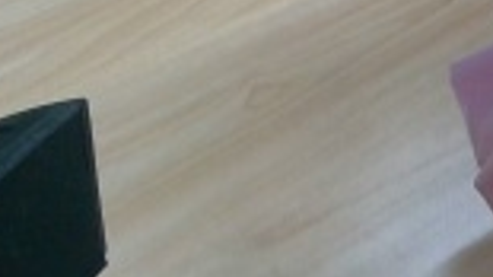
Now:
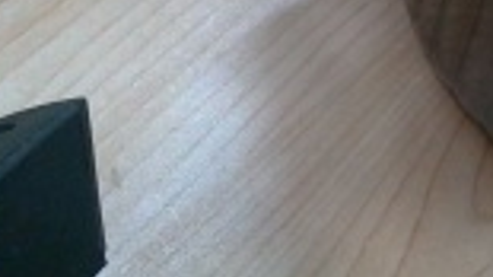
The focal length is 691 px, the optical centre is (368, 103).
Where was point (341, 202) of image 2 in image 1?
out of view
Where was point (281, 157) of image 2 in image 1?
out of view
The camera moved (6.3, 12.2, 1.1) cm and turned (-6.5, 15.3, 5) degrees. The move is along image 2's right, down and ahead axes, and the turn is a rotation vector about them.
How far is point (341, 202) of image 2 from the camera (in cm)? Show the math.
Match in image 1: out of view, so can't triangulate
Depth ≈ 14.3 cm
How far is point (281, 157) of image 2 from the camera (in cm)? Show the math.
Match in image 1: out of view, so can't triangulate
Depth ≈ 14.7 cm
